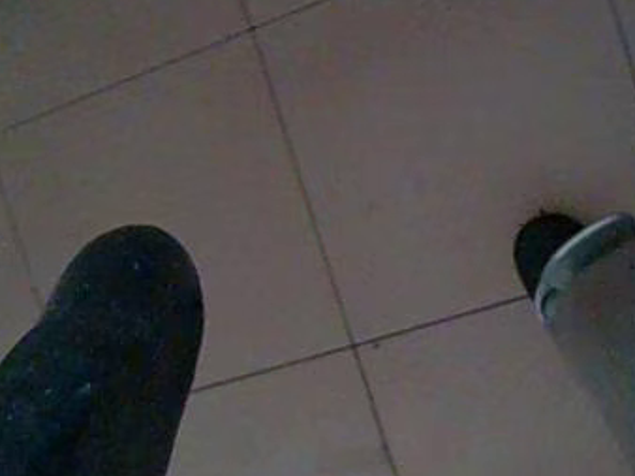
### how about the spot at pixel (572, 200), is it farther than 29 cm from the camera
yes

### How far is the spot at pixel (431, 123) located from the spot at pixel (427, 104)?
It comes to 1.5 cm.

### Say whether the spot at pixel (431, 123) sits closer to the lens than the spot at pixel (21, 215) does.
yes

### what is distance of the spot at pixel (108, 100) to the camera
It's roughly 71.3 cm from the lens.

